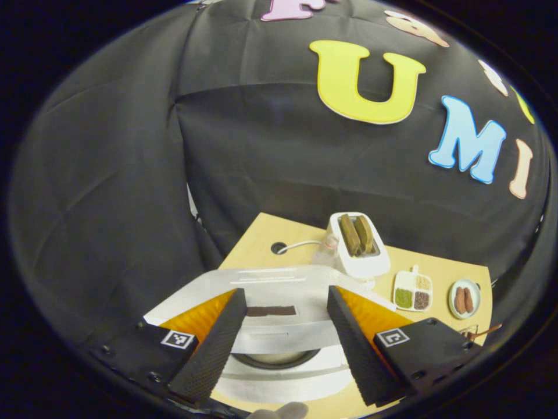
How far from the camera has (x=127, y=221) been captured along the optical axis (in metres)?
0.523

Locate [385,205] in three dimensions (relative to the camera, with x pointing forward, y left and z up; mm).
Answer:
(597, -389, 16)

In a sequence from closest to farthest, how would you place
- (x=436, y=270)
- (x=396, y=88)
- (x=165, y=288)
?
(x=396, y=88), (x=436, y=270), (x=165, y=288)

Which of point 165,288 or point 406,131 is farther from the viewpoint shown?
point 165,288

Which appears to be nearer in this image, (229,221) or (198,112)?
(198,112)

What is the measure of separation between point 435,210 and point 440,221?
78 mm

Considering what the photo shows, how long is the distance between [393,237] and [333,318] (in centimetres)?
71.8

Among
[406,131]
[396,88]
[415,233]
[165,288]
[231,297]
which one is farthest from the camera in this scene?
[165,288]

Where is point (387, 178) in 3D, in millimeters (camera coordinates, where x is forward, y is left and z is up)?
(530, -357, 118)

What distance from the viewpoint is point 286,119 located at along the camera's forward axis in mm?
504

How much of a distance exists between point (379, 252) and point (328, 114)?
0.453 metres

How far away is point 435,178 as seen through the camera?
0.454m

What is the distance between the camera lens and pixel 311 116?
1.561ft

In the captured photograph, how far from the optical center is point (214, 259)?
109.1 centimetres

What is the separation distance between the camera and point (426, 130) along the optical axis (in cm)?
37.2

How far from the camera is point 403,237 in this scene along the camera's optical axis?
662mm

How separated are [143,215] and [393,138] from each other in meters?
0.925

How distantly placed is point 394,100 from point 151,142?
812mm

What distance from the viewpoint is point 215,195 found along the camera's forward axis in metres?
0.810

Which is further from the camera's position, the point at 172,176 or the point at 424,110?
the point at 172,176

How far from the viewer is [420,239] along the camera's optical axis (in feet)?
2.099

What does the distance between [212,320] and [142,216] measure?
0.697 metres

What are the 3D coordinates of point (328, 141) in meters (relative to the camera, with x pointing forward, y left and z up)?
(0.515, -0.148, 0.234)
